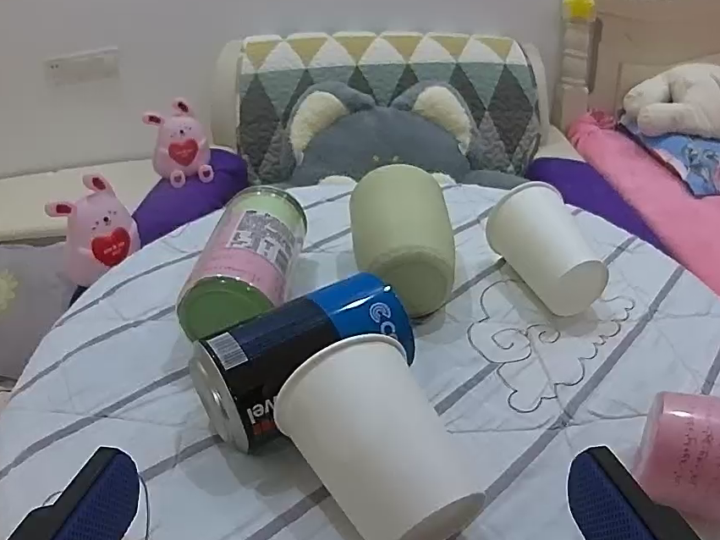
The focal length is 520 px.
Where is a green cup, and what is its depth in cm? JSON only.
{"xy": [401, 219], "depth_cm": 35.4}
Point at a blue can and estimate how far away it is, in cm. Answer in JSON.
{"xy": [241, 369], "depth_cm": 24.2}
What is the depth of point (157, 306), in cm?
37.7
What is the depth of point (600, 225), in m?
0.471
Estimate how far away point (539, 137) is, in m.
1.054
